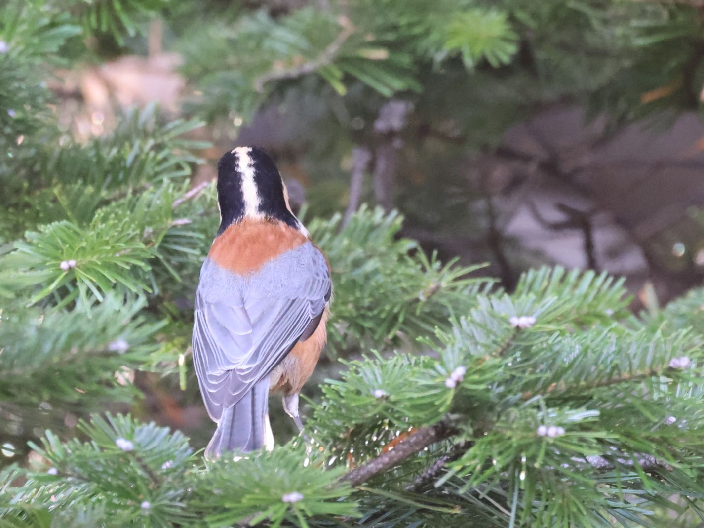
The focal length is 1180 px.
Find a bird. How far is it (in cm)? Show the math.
Position in the image: (255, 306)
Edges: (249, 449), (261, 149)
Span in the image = √((261 - 249)² + (449 - 149)²) = 300 px
Actual span ≈ 14.0 cm
Depth = focal length · actual span / span in the image = 1180 · 14.0 / 300 = 55.1 cm
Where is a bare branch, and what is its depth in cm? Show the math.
Position in the image: (398, 453)
Edges: (344, 482), (449, 426)
Span in the image = √((449 - 344)² + (482 - 426)²) = 119 px
Actual span ≈ 4.1 cm
Depth = focal length · actual span / span in the image = 1180 · 4.1 / 119 = 40.7 cm
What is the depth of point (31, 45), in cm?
55.2
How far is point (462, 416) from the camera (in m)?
0.399
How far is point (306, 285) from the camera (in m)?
0.554
